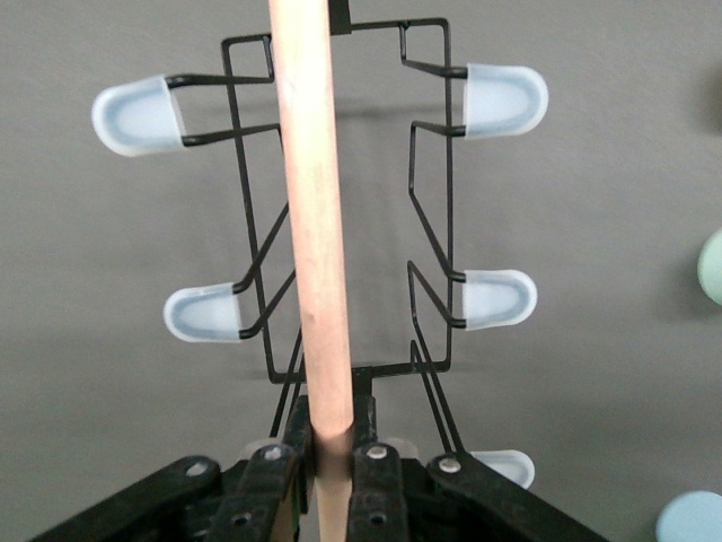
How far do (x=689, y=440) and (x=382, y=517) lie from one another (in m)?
0.450

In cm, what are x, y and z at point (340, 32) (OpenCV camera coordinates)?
(-1.9, -18.9, 33.7)

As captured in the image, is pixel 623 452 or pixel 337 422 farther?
pixel 623 452

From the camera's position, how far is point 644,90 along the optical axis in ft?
1.186

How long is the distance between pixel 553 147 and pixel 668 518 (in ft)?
1.199

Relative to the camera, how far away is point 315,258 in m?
0.111

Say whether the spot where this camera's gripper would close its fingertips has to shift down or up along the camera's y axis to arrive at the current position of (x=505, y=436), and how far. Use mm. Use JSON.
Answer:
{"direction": "down", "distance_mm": 84}

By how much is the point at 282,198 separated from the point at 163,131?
0.235m

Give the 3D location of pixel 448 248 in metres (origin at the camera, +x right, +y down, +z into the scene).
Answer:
(0.071, -0.023, 0.371)

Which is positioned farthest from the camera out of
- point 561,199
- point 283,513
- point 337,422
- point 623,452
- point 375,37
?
point 623,452

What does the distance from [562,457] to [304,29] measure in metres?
0.426

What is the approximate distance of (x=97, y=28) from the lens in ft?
1.113

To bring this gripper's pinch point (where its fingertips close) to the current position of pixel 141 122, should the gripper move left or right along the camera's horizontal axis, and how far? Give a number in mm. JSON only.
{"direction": "left", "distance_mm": 54}

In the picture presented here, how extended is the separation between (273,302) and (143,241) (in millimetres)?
118

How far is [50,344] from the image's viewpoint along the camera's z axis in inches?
14.50

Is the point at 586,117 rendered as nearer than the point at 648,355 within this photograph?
Yes

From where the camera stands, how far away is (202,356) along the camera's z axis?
37.5cm

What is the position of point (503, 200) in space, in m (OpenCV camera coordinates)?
(0.117, -0.064, 0.369)

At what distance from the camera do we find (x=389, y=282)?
37.3 centimetres

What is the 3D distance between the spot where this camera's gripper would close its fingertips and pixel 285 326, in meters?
0.219

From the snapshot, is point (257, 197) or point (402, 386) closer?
point (257, 197)

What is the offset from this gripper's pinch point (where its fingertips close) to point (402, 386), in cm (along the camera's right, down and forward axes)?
(4.4, 3.5, 22.1)

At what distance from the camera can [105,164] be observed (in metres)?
0.352

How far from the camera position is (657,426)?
40.1 cm

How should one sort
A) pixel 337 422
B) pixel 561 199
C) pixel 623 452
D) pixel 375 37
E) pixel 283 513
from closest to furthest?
pixel 283 513 → pixel 337 422 → pixel 375 37 → pixel 561 199 → pixel 623 452

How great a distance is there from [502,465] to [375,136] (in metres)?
0.273

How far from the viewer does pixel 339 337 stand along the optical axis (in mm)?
119
